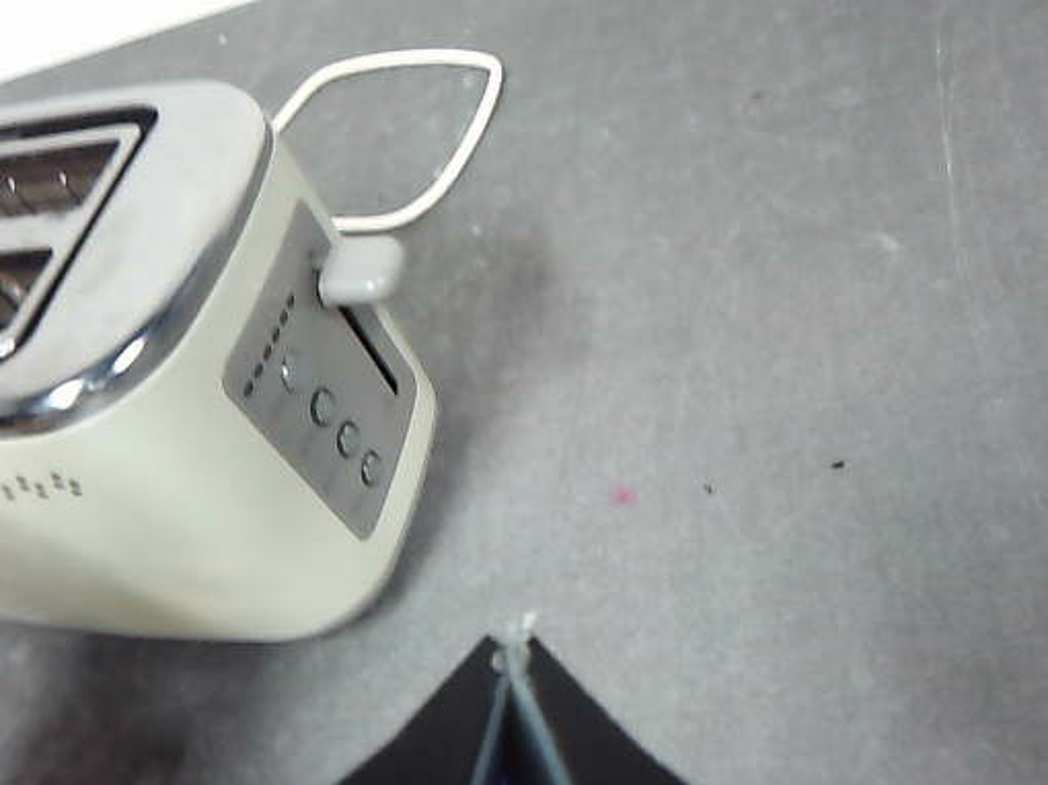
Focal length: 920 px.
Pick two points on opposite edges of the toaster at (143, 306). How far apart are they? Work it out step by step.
Real span ≈ 21.4 cm
Opposite edges: (143, 87), (143, 633)
Span in the image = 633 − 87 = 546 px
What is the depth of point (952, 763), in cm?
30.8
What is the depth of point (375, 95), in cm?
61.2
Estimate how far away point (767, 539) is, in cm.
36.8
